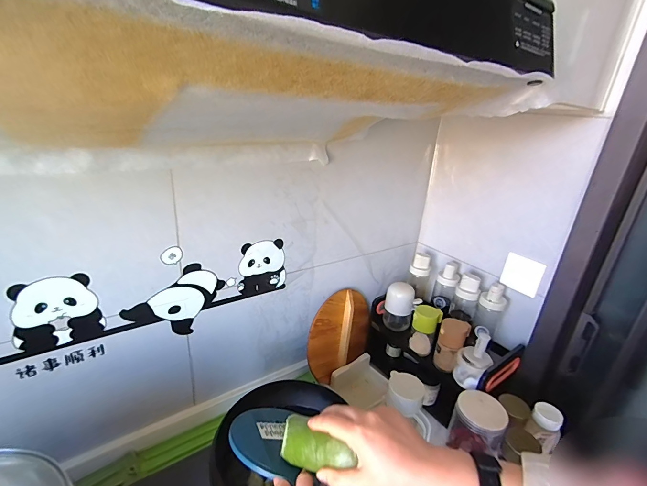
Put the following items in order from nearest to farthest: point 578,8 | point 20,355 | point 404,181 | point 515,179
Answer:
1. point 20,355
2. point 578,8
3. point 515,179
4. point 404,181

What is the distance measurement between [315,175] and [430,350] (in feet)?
1.811

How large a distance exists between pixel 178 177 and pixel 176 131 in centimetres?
22.1

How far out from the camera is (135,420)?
0.701 meters

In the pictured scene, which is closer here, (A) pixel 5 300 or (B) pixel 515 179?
(A) pixel 5 300

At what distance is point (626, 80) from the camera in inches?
23.47

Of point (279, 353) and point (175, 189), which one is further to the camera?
point (279, 353)

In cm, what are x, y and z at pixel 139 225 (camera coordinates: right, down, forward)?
(-32.3, -3.1, 57.8)

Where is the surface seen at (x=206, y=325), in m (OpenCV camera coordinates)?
(-0.261, 0.184, 0.734)

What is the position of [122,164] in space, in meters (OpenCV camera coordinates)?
(-0.323, -0.125, 0.528)

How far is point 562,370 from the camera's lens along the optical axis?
899mm

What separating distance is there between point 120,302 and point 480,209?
895mm

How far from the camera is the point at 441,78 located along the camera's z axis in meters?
0.302

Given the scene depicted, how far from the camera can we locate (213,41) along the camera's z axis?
0.628 ft

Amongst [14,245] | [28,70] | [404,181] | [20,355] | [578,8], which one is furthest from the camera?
[404,181]

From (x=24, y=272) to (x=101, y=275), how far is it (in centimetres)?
10.0

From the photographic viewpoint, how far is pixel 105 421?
65.4 centimetres

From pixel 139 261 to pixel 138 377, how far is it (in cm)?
26.1

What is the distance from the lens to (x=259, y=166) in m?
0.657

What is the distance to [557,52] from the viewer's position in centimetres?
72.5

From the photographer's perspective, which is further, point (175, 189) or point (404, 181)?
point (404, 181)

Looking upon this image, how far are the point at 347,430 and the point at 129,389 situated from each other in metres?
0.523

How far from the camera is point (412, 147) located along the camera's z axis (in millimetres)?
925
